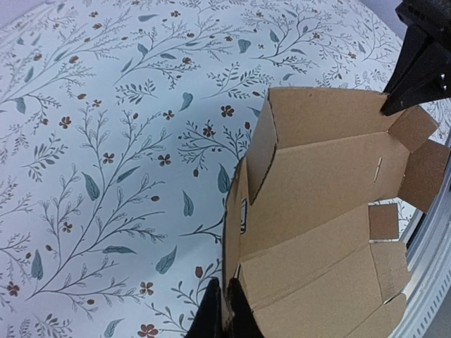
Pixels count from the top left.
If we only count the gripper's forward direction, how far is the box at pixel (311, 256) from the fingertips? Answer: 92 millimetres
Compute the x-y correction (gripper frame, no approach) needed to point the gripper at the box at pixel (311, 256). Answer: 84 millimetres right / 81 millimetres down
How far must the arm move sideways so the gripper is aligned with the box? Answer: 84 millimetres right
